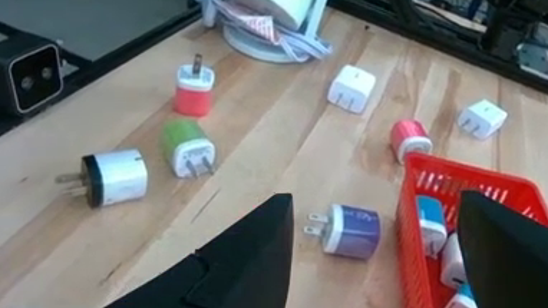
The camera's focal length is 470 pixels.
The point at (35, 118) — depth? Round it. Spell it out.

Thirty-eight centimetres.

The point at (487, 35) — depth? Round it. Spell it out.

Sixty-three centimetres.

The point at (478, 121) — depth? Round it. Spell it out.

Forty-eight centimetres.

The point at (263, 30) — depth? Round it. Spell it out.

Forty-eight centimetres.

